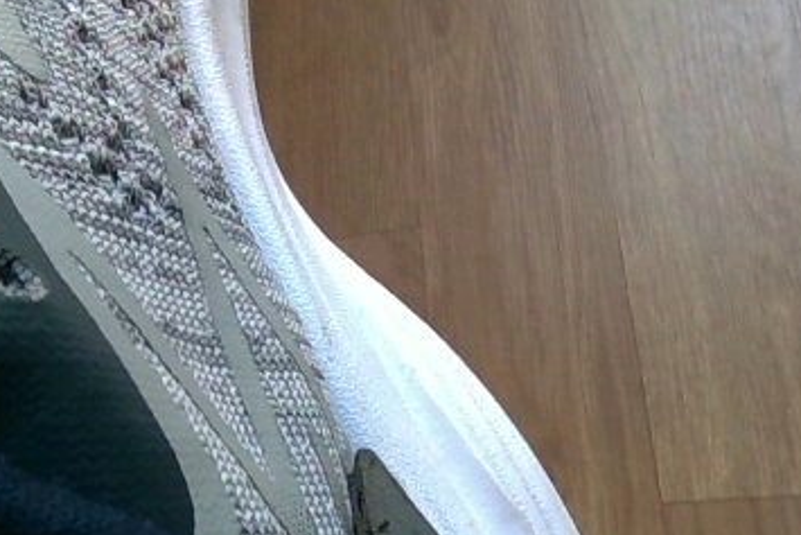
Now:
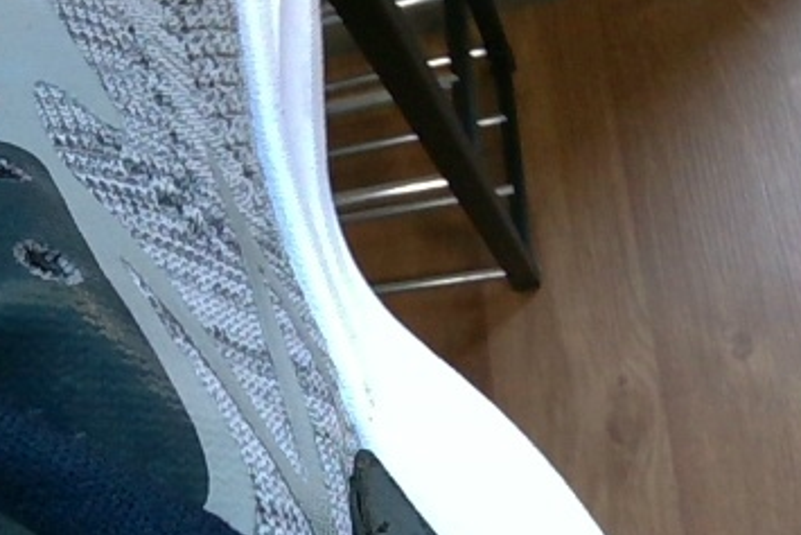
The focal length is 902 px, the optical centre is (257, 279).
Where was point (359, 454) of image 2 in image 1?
on the gripper
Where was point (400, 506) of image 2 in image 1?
on the gripper
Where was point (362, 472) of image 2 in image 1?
on the gripper
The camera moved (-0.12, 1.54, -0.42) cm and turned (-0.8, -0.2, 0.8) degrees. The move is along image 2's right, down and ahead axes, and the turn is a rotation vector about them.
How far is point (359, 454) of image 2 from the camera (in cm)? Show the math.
Match in image 1: it moves with the camera, so can't triangulate
Estimated depth: about 9.6 cm
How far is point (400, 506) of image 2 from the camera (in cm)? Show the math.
Match in image 1: it moves with the camera, so can't triangulate
Estimated depth: about 8.5 cm
